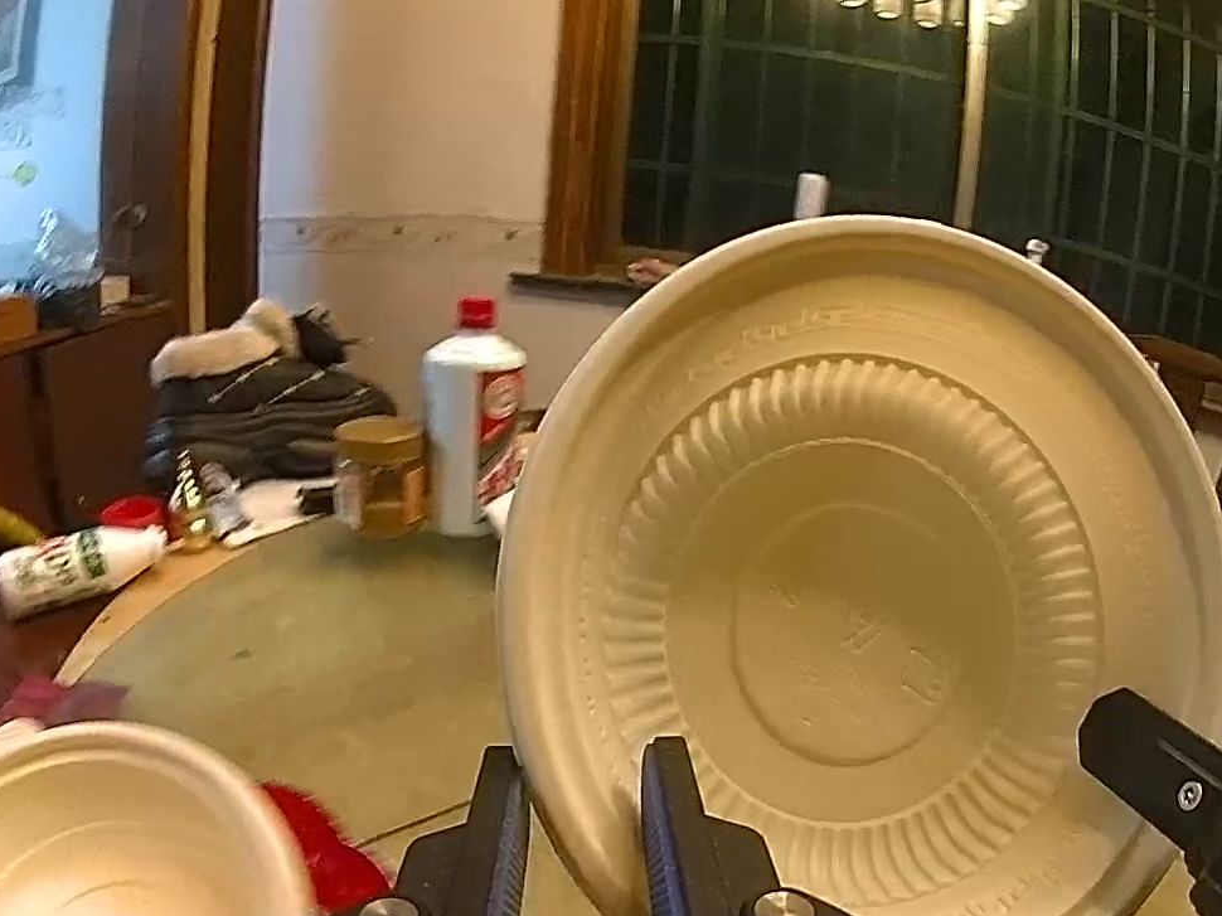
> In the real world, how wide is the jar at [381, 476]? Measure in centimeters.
7.4 centimeters
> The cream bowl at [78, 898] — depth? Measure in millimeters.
198 millimeters
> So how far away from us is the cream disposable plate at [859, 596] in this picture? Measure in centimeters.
16.1 centimeters
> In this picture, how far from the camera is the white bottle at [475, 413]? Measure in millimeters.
577 millimeters
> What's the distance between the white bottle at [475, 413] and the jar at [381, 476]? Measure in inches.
3.4 inches
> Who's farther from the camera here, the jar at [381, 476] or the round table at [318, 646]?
the jar
